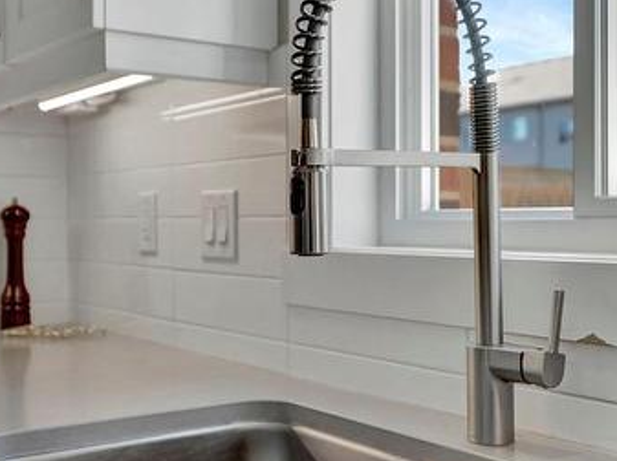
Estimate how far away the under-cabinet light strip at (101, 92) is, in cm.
155.7
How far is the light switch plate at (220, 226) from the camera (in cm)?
159.6
